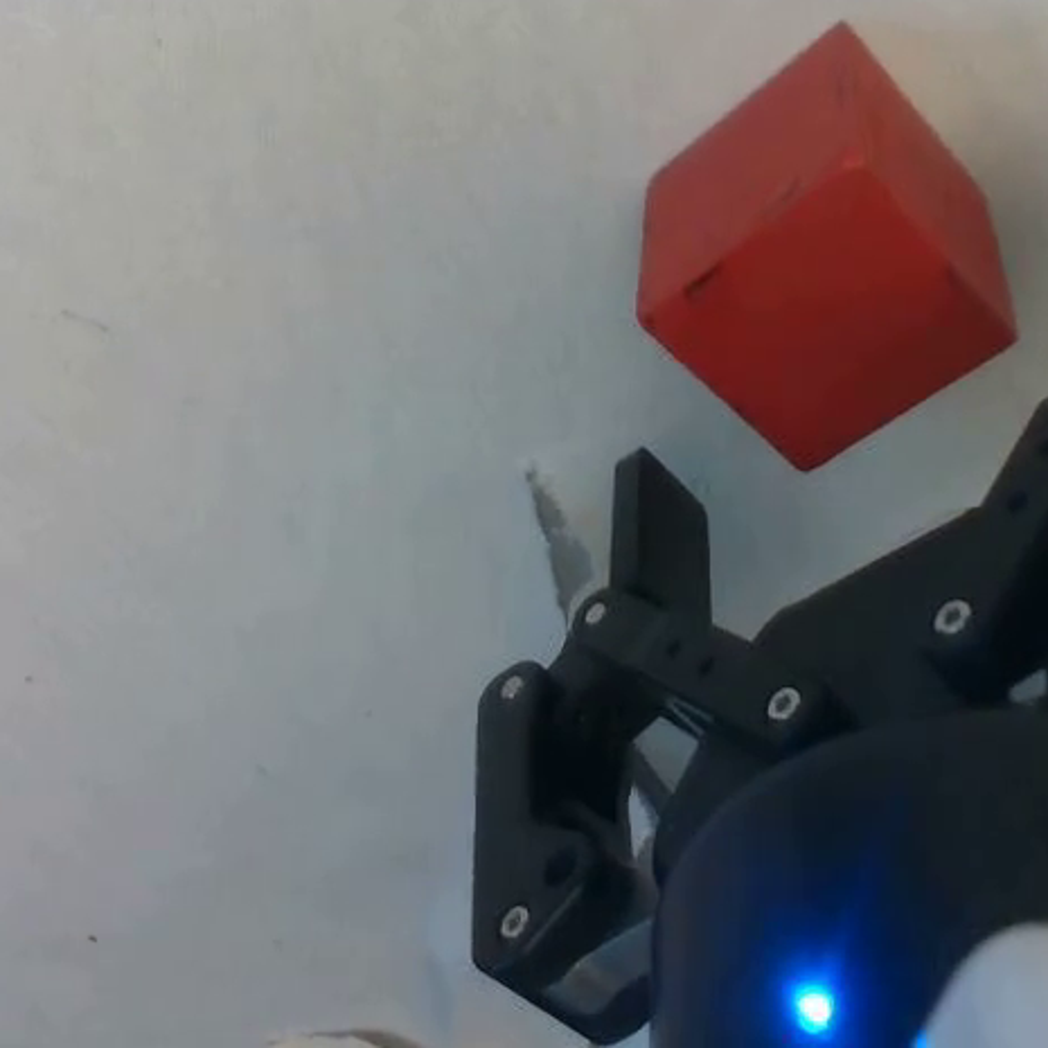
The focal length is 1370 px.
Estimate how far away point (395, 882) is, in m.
0.46
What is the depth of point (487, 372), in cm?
31.0
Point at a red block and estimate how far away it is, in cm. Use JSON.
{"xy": [826, 242], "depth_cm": 22.8}
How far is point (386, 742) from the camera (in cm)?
40.6
